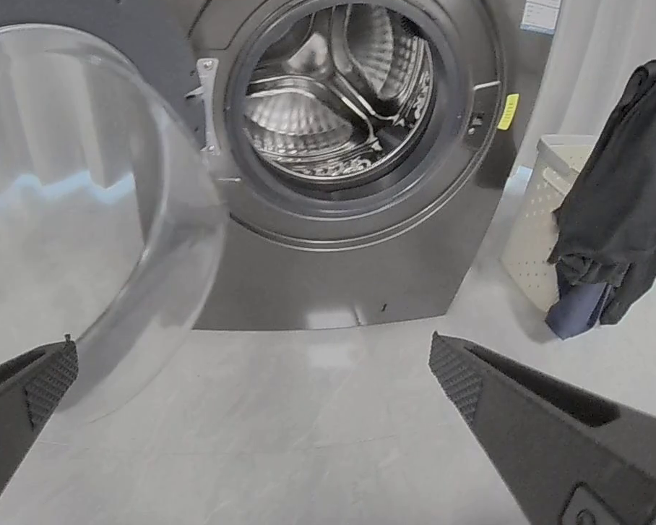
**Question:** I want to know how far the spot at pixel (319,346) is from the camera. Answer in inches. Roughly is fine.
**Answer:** Approximately 30 inches.

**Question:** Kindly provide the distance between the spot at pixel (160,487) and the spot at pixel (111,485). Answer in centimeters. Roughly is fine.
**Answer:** Approximately 8 centimeters.

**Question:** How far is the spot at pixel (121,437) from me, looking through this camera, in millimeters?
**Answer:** Approximately 559 millimeters.

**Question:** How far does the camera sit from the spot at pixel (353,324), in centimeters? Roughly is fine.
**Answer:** Approximately 79 centimeters.

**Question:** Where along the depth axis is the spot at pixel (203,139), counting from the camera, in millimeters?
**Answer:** Approximately 409 millimeters.

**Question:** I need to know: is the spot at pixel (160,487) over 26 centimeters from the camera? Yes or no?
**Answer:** Yes.

